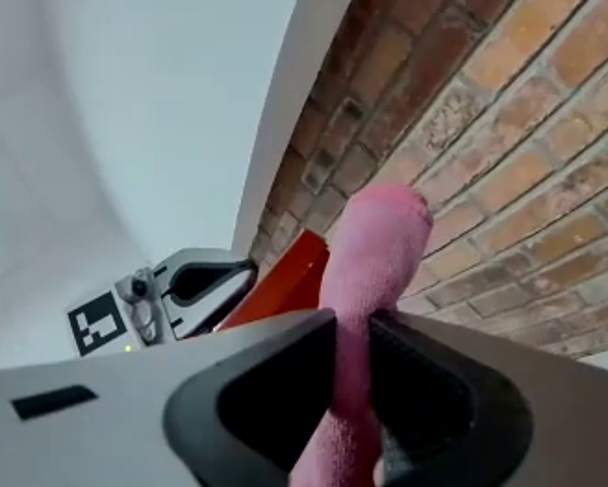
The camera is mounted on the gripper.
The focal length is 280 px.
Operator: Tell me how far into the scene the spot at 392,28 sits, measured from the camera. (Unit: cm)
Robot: 26 centimetres
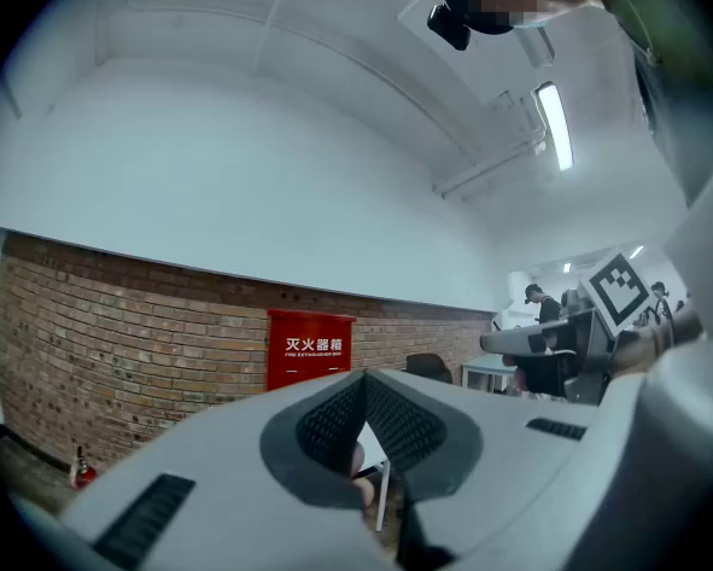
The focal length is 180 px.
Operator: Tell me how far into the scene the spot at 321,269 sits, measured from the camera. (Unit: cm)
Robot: 103 centimetres
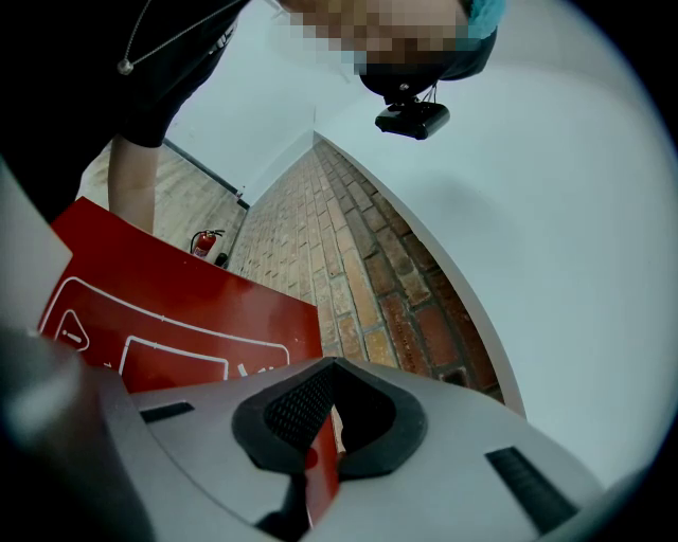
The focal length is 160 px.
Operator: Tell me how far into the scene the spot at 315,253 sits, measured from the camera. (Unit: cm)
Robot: 58 centimetres
